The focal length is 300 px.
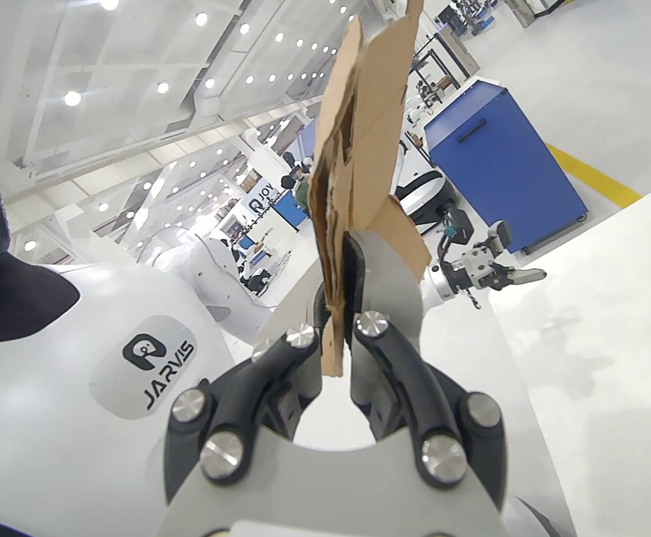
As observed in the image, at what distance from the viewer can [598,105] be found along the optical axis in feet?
6.70

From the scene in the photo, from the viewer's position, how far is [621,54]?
2.24 metres

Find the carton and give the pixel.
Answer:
[359, 142]

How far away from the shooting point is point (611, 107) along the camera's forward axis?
1.92m

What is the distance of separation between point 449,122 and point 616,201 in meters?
0.91

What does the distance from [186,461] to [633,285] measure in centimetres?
71.3

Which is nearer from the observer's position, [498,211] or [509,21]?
[498,211]

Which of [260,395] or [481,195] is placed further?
[481,195]

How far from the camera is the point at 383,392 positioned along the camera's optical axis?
0.08 m

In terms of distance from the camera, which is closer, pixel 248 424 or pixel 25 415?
pixel 248 424

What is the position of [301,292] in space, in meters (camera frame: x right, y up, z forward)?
(-0.007, -0.008, 0.108)

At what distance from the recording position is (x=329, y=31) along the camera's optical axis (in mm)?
5587

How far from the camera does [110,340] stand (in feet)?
0.85

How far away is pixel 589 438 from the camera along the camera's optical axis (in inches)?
16.32

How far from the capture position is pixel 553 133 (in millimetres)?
2264

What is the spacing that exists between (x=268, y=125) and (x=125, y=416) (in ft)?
21.47

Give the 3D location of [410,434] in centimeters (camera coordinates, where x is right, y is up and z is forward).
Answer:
(1.8, -3.5, 6.4)

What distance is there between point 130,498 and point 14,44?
450.8 cm
